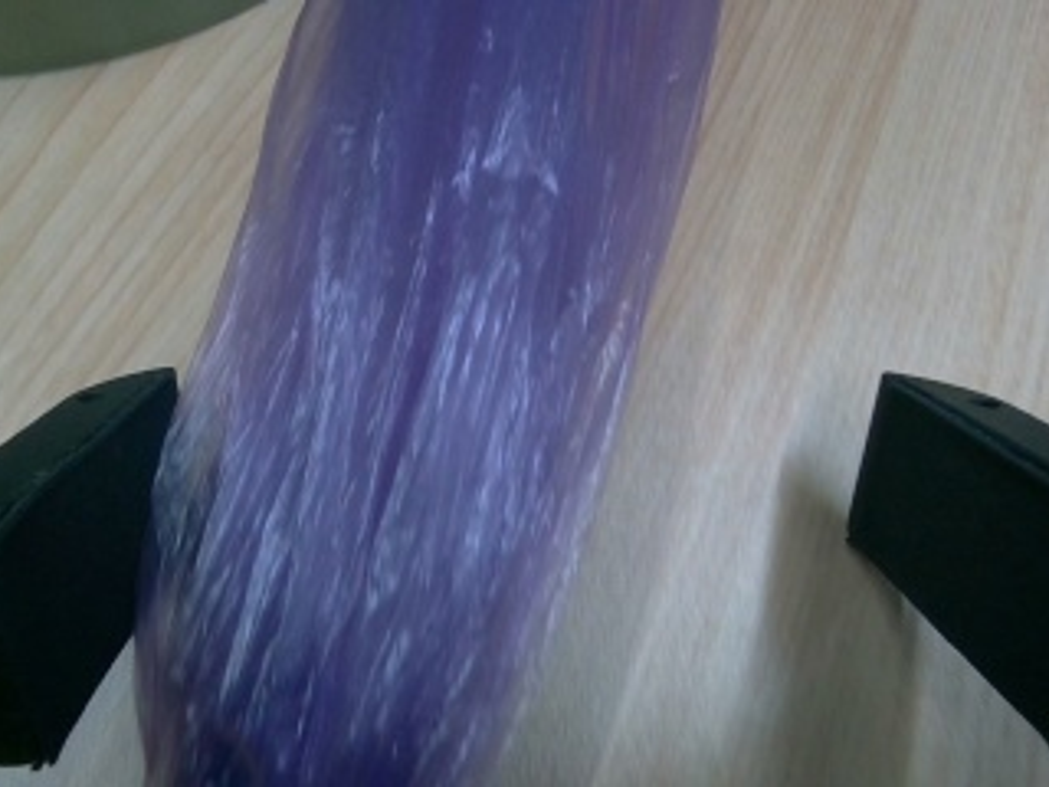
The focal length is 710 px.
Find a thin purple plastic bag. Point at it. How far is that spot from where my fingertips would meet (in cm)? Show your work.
Where the fingertips would meet: at (522, 440), depth ≈ 11.4 cm
Thin purple plastic bag: at (401, 404), depth ≈ 8.6 cm
Ahead = object depth - fingertip depth = 8.6 - 11.4 = -2.8 cm
Right of the fingertips ≈ -1.7 cm
Down from the fingertips ≈ -0.6 cm
Total distance = √(ahead² + right² + down²) = √((-2.8)² + (-1.7)² + (-0.6)²) = 3.3 cm
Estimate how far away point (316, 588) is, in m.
0.077
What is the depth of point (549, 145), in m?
0.104
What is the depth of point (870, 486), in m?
0.086
